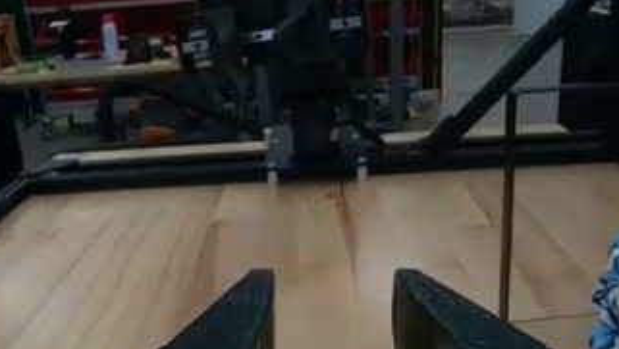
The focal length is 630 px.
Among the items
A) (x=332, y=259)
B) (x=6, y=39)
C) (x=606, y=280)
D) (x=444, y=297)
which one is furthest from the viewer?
(x=6, y=39)

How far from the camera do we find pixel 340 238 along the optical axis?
59.4cm

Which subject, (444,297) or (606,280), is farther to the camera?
(606,280)

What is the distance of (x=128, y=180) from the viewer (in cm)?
77.3

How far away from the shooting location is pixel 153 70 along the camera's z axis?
2796mm

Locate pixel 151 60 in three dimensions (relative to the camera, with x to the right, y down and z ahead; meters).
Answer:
(-0.757, -0.542, 2.973)

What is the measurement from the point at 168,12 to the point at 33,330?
3.46 m

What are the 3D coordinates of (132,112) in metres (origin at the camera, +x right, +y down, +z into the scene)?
(-0.769, -0.266, 2.683)

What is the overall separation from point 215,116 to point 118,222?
189.3 cm

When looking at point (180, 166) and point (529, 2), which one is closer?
point (180, 166)

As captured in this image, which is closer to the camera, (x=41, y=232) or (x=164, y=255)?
(x=164, y=255)

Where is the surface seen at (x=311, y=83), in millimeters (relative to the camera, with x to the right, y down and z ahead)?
(1, -103, 720)

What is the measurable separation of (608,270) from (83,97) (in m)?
4.21

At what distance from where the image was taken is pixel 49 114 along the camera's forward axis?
4.51 metres

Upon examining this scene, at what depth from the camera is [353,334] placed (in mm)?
438

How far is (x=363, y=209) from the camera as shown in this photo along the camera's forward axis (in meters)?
0.66

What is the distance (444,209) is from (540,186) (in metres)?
0.13

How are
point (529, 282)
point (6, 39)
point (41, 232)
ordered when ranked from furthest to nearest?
point (6, 39) > point (41, 232) > point (529, 282)

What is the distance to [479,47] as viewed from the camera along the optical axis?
5.13 m

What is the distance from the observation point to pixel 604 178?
0.71 meters

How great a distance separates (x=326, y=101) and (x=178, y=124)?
6.269 feet

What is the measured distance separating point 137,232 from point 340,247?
21.5 cm

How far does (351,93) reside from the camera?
732mm
